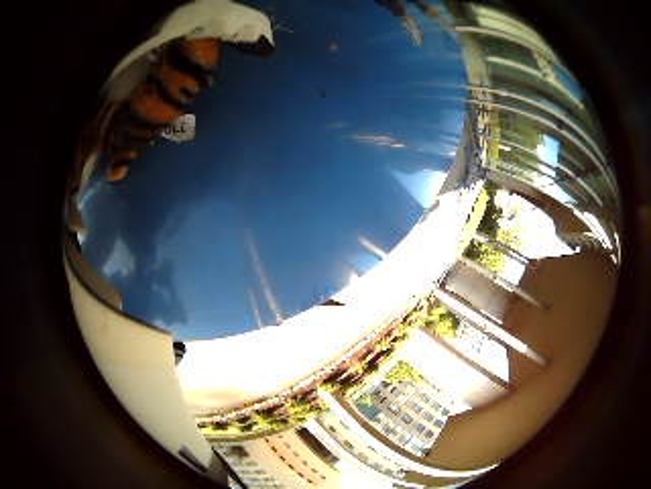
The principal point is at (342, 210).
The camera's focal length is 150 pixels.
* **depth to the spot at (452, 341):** 537.6 cm.
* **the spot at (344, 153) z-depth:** 15.1 cm.
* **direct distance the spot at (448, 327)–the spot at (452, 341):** 84.4 cm.
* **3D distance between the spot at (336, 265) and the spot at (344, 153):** 15.3 cm.
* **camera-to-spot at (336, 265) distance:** 22.3 cm.
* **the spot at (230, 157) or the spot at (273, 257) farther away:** The spot at (273, 257).
